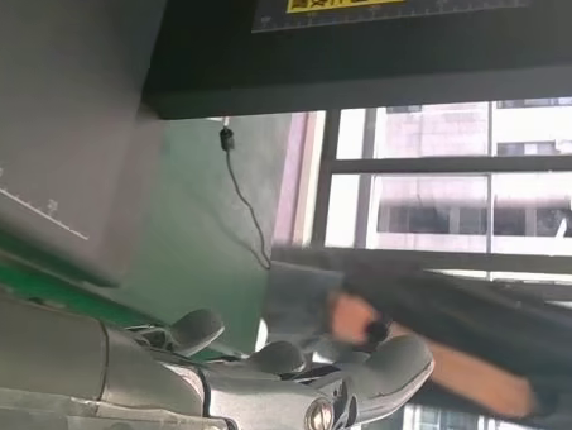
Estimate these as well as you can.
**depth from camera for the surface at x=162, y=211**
429 mm

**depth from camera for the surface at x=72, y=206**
327 mm

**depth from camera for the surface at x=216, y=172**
505 mm

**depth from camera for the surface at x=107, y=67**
347 mm

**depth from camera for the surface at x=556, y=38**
289 mm

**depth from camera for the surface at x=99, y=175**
347 mm

